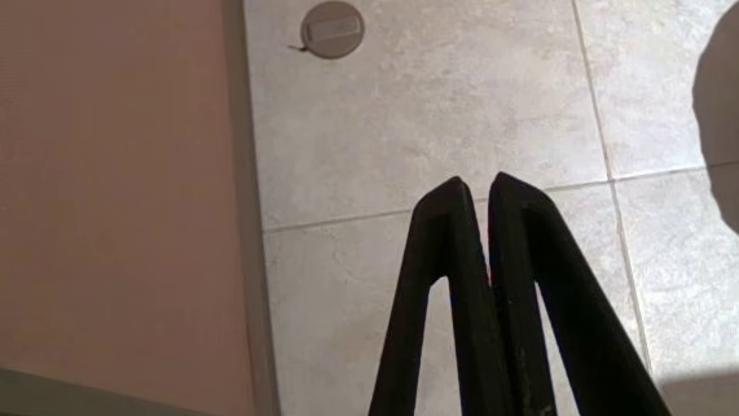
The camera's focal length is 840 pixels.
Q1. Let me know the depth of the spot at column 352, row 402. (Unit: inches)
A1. 26.6 inches

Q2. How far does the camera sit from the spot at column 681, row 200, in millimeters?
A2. 705 millimeters

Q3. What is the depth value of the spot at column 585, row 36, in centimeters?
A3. 76.8 centimeters

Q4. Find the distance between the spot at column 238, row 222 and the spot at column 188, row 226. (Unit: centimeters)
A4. 13.0 centimeters

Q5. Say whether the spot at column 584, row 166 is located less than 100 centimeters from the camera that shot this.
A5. yes

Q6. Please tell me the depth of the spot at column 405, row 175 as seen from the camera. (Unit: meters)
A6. 0.736 meters

